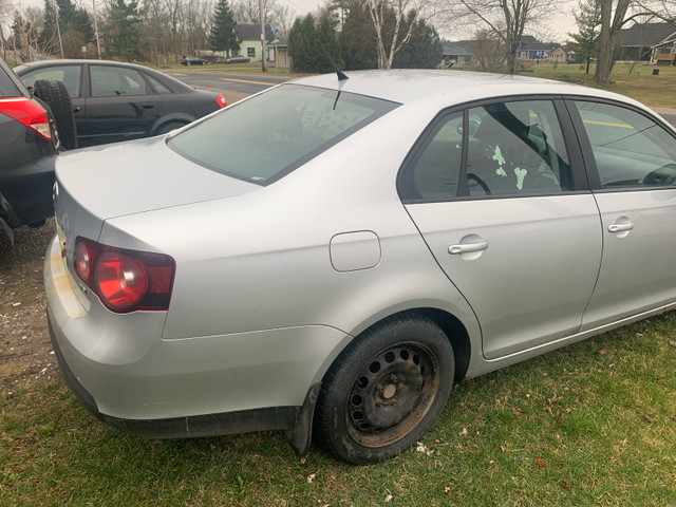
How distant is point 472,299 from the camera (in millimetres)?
2299

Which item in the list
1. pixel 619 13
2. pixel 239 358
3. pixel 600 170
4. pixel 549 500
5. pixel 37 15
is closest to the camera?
pixel 239 358

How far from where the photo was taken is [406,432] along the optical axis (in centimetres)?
242

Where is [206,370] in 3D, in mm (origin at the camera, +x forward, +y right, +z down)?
(1838, -444, 394)

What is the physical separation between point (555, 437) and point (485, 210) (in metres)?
1.16

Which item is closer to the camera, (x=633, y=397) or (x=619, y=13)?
(x=633, y=397)

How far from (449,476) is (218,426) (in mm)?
1025

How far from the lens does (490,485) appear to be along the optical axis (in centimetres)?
228

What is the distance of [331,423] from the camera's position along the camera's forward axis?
2146 mm

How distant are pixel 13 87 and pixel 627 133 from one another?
403 cm

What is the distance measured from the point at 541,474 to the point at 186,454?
1.54 metres

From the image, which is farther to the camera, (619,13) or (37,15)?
(37,15)

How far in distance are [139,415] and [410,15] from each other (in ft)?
113

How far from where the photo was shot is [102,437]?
2406 mm

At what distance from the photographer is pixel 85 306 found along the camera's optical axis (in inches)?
76.8

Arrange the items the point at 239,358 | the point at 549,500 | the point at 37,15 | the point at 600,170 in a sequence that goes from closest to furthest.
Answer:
1. the point at 239,358
2. the point at 549,500
3. the point at 600,170
4. the point at 37,15

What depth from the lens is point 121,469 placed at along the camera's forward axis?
2.24m

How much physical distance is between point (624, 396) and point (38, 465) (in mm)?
2832

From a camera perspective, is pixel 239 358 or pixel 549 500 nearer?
pixel 239 358

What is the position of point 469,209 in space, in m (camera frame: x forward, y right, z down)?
(2.29, 0.55, -0.18)

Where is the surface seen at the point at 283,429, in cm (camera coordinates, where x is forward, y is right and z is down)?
(212, -21, 69)

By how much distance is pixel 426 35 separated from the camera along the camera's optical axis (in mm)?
39156

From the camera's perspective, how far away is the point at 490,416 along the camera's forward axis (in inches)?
106
